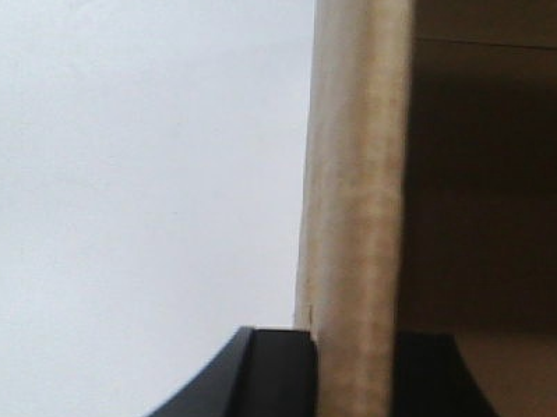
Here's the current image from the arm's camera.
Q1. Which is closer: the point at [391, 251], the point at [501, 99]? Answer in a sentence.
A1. The point at [391, 251] sits closer.

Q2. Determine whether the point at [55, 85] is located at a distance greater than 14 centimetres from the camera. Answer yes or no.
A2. Yes

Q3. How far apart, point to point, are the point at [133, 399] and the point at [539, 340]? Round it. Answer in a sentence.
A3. I'd say 19 centimetres.

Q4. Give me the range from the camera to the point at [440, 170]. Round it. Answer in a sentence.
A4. It's about 34 centimetres away.

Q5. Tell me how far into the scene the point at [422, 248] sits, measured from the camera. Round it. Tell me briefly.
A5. Roughly 34 centimetres from the viewpoint.

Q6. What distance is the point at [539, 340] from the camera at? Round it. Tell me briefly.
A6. Around 32 centimetres.

